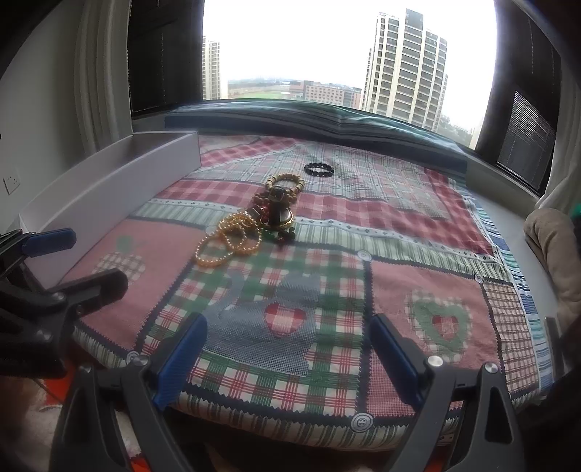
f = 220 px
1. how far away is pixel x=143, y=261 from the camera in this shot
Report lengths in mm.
Approximately 290 millimeters.
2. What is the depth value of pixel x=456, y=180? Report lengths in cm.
It's roughly 62.9 centimeters from the lens.
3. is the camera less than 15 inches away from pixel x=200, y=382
yes
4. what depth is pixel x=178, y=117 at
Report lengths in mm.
I'd estimate 705 millimeters.
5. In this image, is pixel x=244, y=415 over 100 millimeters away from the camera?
yes
